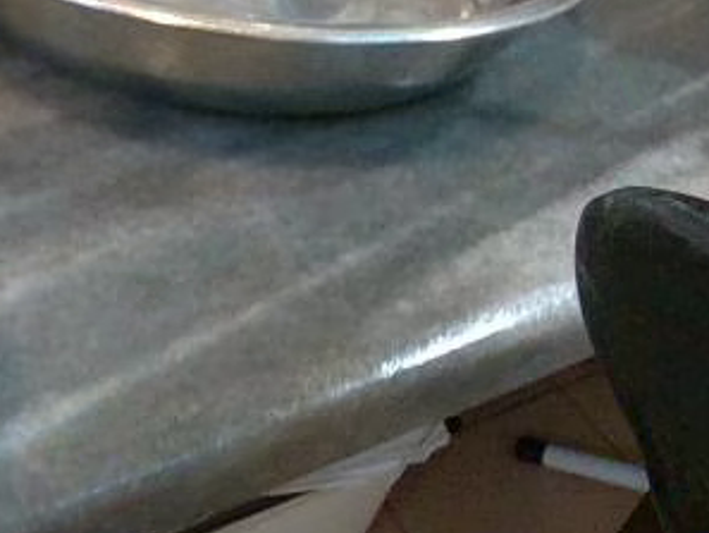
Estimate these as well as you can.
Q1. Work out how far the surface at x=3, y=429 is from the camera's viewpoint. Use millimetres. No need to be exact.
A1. 118 mm

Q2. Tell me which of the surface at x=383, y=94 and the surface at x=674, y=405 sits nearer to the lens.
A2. the surface at x=674, y=405

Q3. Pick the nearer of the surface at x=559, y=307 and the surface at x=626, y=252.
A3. the surface at x=626, y=252

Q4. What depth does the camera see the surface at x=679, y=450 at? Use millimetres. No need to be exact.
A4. 90 mm

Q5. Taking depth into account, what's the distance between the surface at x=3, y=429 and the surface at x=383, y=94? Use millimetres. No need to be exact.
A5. 90 mm

